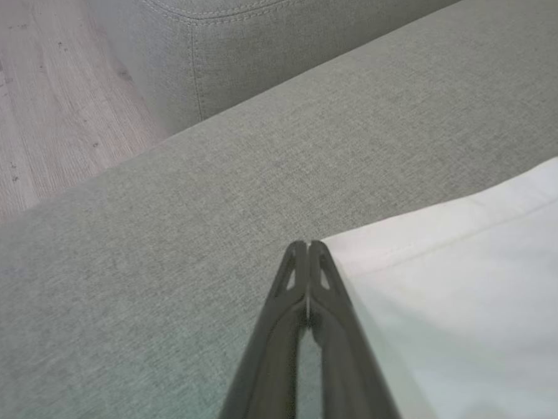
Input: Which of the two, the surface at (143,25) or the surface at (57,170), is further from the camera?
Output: the surface at (57,170)
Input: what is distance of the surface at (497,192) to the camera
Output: 13.1 cm
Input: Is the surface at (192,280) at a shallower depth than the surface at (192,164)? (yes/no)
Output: yes
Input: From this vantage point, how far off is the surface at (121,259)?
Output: 13.7 cm
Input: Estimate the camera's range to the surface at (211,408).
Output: 10.3 cm
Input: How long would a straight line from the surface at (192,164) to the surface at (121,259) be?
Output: 5.8 cm
